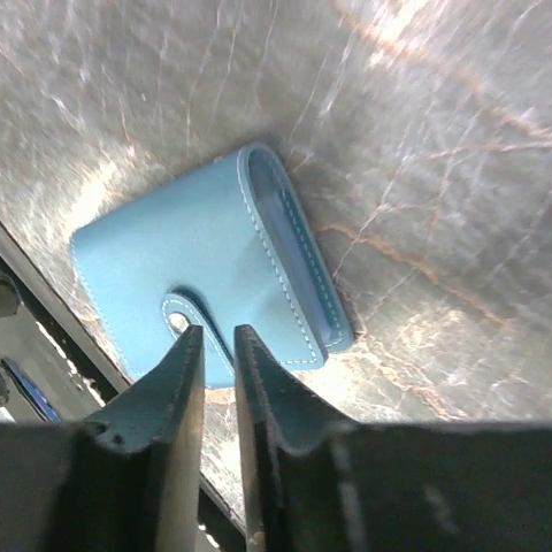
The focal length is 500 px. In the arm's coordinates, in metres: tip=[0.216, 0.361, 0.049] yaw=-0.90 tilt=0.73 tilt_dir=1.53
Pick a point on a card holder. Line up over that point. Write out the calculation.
Card holder: pixel (200, 255)
Spot straight below the gripper: (257, 306)
Error right in the image ≈ -0.023 m
Error up in the image ≈ 0.013 m
Image right, in the arm's axes = (cos(yaw), sin(yaw)) = (cos(-0.90), sin(-0.90)) = (0.622, -0.783)
Image up, in the arm's axes = (-sin(yaw), cos(yaw)) = (0.783, 0.622)
Move = error right · image right + error up · image up = -0.023 · (0.622, -0.783) + 0.013 · (0.783, 0.622) = (-0.004, 0.026) m
Target = tip + move = (0.216, 0.361) + (-0.004, 0.026) = (0.212, 0.387) m
Length of the move = √((-0.004)² + 0.026²) = 0.026 m
Lined up already (within 0.02 m)? 0.026 ≥ 0.02, so no
